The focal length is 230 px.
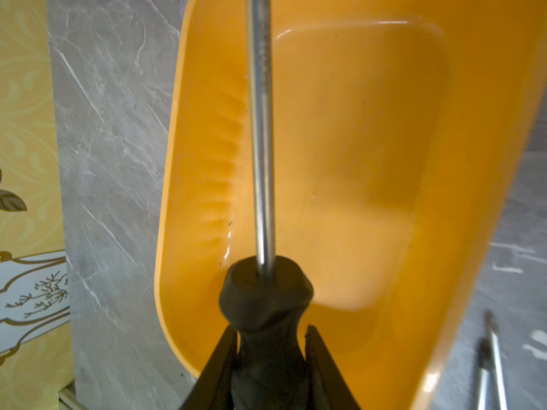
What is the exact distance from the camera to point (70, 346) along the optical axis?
392 millimetres

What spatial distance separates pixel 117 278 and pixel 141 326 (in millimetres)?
65

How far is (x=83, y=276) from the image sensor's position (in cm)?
31.2

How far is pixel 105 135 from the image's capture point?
0.877 ft

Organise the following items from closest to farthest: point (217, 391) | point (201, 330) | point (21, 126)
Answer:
point (217, 391) < point (201, 330) < point (21, 126)

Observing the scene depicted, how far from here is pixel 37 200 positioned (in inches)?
13.51

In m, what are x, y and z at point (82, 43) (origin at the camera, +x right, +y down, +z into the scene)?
(-0.234, -0.185, 0.269)

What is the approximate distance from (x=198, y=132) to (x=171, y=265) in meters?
0.096

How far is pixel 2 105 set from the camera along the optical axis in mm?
310

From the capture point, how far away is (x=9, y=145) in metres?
0.315

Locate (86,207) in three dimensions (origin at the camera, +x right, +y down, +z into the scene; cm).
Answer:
(-25.1, 0.3, 29.5)

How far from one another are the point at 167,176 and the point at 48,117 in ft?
1.067

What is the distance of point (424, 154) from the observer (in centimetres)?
15.0

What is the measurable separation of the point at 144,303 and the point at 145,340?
4.3 cm

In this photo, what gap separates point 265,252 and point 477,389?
0.179 metres

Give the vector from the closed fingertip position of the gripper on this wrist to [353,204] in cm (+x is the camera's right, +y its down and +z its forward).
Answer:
(6.1, -5.1, 7.3)

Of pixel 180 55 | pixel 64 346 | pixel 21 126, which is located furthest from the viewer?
pixel 64 346

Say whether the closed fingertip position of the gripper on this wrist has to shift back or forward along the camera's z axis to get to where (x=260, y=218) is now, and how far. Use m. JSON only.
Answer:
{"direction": "back", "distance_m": 0.022}

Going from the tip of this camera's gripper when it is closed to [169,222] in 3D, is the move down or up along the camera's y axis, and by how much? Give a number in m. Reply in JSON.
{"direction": "up", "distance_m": 0.039}

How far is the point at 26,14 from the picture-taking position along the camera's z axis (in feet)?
1.082

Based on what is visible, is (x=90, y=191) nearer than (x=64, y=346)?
Yes

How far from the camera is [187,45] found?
131mm

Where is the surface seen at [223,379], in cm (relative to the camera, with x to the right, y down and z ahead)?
(-1.5, 5.0, 7.0)

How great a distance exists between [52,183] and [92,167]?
0.142 meters

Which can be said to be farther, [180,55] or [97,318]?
[97,318]

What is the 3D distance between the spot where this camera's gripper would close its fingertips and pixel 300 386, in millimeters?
25

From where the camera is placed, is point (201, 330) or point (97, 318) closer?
point (201, 330)
